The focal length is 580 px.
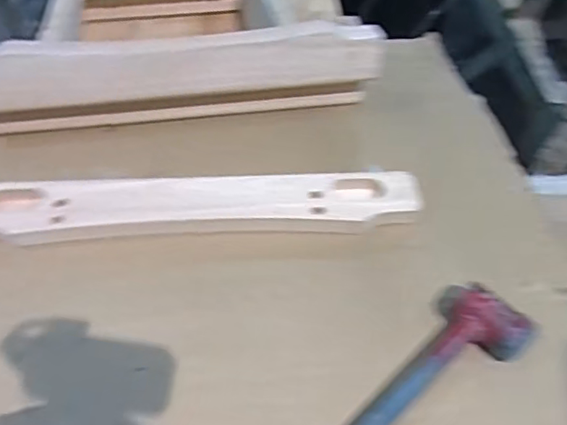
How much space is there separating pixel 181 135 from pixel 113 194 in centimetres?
14.3

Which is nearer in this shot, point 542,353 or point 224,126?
point 542,353

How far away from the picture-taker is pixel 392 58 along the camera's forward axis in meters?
0.809

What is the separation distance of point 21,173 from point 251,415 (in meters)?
0.398

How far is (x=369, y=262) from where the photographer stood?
0.601 meters

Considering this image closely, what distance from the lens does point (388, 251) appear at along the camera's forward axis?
1.992ft

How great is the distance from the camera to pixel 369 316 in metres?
0.574

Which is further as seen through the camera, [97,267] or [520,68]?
[520,68]

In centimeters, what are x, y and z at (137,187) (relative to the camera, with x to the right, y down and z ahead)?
(-15.8, -2.7, 62.1)

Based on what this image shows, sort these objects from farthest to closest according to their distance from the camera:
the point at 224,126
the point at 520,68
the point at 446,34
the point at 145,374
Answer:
the point at 446,34 → the point at 520,68 → the point at 224,126 → the point at 145,374

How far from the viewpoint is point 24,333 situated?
53.1 centimetres

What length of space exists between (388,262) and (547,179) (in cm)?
41.1

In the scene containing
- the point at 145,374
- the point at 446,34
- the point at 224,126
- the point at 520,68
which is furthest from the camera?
the point at 446,34

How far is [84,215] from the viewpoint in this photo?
597mm

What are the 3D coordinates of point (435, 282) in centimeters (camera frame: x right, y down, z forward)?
(15.5, 7.1, 59.7)

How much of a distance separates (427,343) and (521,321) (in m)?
0.087

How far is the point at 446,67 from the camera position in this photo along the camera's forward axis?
82.6 centimetres

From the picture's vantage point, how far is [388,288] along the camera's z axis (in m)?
0.590

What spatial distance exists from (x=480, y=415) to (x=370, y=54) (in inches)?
16.58

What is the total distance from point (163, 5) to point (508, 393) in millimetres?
733

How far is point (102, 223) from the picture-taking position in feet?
1.950

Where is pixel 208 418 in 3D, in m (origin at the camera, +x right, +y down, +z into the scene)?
(-0.066, 0.181, 0.507)

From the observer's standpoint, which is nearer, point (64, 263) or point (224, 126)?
point (64, 263)
